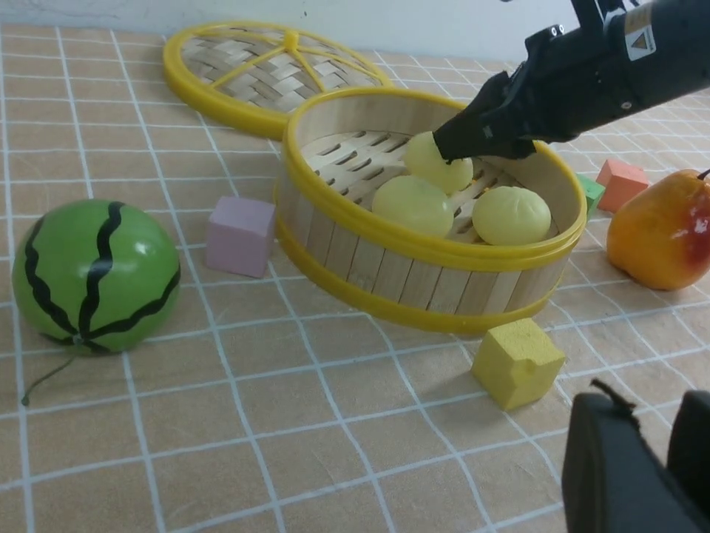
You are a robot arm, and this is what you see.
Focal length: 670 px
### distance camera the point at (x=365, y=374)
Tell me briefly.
That's 15.1 in.

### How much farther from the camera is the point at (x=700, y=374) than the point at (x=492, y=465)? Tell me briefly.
My estimate is 3.9 in.

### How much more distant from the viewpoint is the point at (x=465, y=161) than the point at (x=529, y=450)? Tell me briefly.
My estimate is 5.0 in.

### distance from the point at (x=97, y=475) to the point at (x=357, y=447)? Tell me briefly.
My estimate is 4.8 in.

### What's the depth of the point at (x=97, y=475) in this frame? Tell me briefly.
It's roughly 11.9 in from the lens.

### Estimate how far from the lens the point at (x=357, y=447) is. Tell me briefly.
Around 13.4 in.

